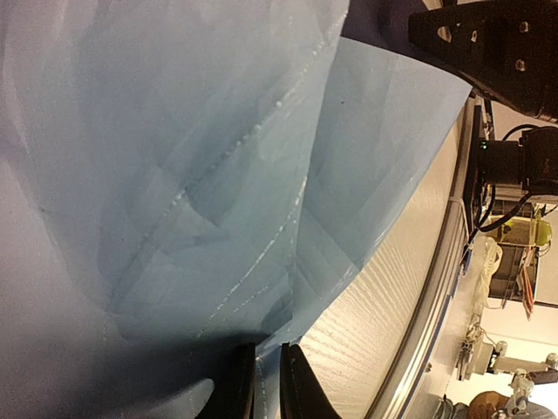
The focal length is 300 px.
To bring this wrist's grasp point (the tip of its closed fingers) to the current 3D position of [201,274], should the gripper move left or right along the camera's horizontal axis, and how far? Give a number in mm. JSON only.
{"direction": "left", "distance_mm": 21}

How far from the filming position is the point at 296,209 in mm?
109

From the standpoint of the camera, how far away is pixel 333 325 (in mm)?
135

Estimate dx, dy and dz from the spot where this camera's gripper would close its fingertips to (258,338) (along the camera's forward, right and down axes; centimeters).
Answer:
(0.6, -0.5, -0.4)

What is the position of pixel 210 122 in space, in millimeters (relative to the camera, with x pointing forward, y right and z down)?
(80, -17, -23)

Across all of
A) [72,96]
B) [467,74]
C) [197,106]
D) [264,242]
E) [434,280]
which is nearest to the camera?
[72,96]

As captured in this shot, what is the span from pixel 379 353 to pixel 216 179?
0.591 feet

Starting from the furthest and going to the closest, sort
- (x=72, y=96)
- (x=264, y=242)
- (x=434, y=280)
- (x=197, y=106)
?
(x=434, y=280)
(x=264, y=242)
(x=197, y=106)
(x=72, y=96)

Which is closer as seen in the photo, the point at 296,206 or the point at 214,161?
the point at 214,161

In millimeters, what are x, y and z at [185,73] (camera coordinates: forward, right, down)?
(72, -23, -35)

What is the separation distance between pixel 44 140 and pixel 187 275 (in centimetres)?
5.2

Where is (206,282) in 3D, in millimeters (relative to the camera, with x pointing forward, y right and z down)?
(85, -19, 23)

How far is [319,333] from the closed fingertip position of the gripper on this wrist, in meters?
0.04

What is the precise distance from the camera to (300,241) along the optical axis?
113mm

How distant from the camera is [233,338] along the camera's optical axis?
9.2cm

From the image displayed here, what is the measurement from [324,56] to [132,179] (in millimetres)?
89

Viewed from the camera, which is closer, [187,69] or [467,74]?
[187,69]

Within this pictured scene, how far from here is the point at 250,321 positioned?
0.10 m

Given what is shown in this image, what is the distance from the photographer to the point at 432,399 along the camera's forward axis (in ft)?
1.35

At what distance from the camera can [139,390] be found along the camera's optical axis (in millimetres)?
70

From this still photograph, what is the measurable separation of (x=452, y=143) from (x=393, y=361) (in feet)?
0.78

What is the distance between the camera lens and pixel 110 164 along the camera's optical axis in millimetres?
63

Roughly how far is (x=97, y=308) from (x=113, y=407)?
1.29 inches

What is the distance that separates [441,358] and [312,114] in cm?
43.6

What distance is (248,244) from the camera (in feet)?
0.31

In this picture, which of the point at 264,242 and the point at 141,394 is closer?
the point at 141,394

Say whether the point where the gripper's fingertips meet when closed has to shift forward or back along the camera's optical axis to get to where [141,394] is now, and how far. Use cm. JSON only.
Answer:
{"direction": "back", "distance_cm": 2.3}
